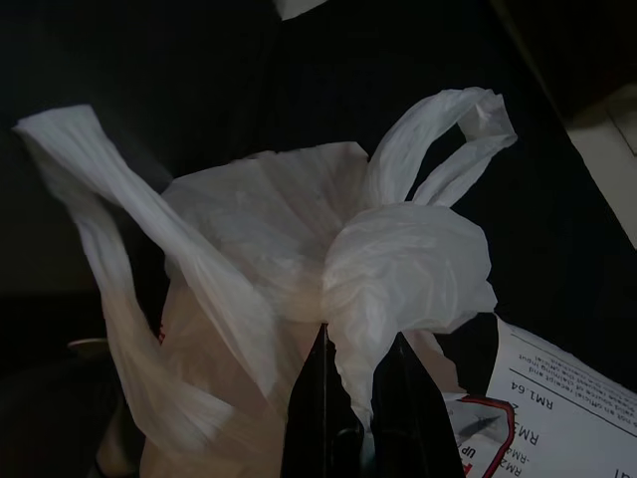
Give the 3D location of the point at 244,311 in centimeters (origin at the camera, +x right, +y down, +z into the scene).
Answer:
(-1.9, 1.9, 10.2)

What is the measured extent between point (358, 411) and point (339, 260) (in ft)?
0.109

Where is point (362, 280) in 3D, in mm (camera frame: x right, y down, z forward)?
(10, 10, 89)

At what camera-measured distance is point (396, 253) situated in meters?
0.100

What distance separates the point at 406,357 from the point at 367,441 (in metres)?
0.018

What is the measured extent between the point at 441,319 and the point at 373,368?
0.034 metres

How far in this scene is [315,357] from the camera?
0.082m

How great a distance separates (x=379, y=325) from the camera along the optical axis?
81mm

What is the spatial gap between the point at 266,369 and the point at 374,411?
0.108 ft

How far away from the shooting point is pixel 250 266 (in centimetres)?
11.8

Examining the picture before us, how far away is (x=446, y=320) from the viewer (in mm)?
106

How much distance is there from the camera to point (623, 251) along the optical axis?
26.49 inches

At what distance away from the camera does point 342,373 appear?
0.254ft

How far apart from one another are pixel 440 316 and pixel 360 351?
3.5 centimetres

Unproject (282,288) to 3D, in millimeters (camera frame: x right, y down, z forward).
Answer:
(-10, 15, 110)

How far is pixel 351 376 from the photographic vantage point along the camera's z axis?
0.251ft

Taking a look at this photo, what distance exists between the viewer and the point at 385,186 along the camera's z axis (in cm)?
14.1
